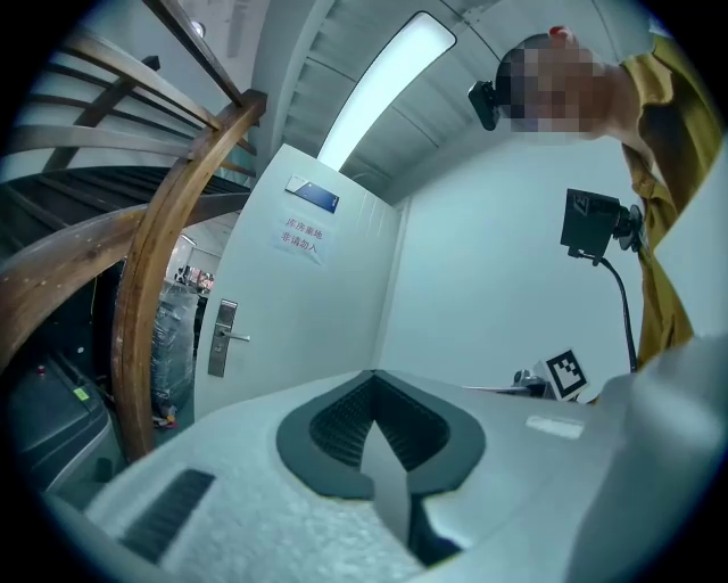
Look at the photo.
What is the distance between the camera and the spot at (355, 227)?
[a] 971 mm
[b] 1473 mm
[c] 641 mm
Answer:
[a] 971 mm
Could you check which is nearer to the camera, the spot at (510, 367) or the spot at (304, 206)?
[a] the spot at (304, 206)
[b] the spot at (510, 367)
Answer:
[b] the spot at (510, 367)
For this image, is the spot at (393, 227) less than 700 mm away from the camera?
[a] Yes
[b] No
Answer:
[b] No
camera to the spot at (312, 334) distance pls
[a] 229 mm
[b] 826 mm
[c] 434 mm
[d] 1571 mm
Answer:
[b] 826 mm
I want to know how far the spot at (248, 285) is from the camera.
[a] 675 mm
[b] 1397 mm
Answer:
[a] 675 mm
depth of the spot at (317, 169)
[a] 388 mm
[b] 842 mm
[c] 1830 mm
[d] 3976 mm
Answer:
[b] 842 mm
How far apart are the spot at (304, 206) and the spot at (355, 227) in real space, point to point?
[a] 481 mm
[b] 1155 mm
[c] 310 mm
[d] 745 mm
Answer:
[c] 310 mm
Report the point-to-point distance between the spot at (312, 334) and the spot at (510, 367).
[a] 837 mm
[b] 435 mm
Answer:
[a] 837 mm
